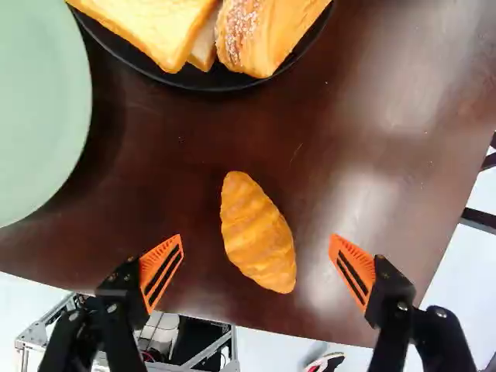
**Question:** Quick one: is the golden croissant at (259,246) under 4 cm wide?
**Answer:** No.

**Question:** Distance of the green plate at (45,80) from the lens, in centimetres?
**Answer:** 15.3 cm.

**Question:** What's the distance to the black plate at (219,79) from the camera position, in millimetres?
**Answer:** Roughly 173 mm.

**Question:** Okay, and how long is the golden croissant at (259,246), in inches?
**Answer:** around 4.7 in

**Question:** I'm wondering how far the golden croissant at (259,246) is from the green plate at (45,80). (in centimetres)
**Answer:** roughly 23.6 cm

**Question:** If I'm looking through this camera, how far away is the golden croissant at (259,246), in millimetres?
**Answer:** It's roughly 168 mm from the lens.

